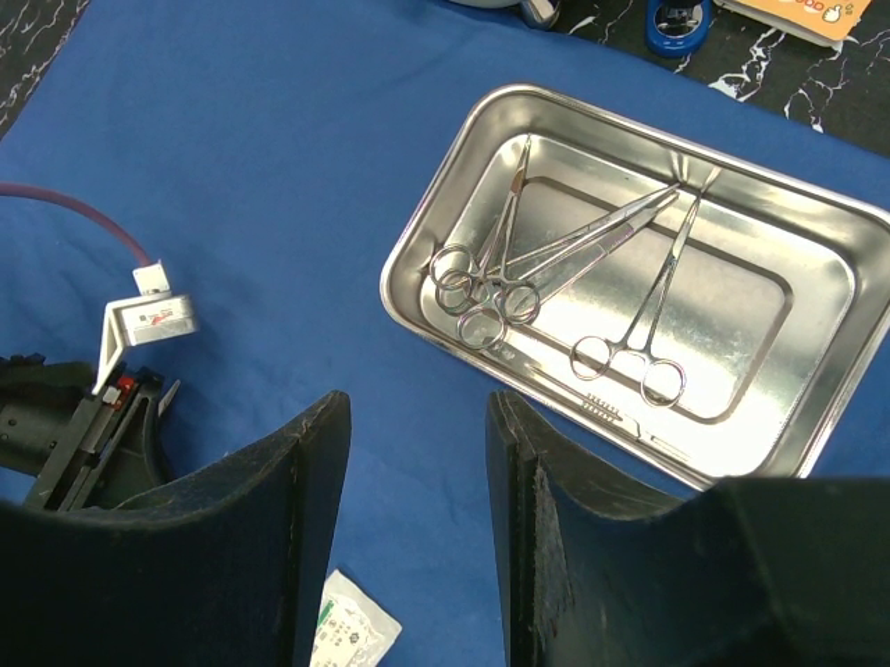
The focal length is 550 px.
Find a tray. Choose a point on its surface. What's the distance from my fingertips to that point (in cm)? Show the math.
Where the fingertips would meet: at (416, 400), depth ≈ 14.9 cm
Tray: at (773, 323), depth ≈ 29.9 cm
Forward = object depth − fingertip depth = 29.9 − 14.9 = 15.0 cm
Right of the fingertips ≈ 18.9 cm
Down from the fingertips ≈ -2.5 cm
Straight-line distance = √(forward² + right² + down²) = √(15.0² + 18.9² + (-2.5)²) = 24.3 cm
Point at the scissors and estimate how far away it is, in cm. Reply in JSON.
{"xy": [586, 371], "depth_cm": 32.3}
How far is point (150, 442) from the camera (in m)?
0.328
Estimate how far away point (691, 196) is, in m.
0.320
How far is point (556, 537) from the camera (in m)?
0.070
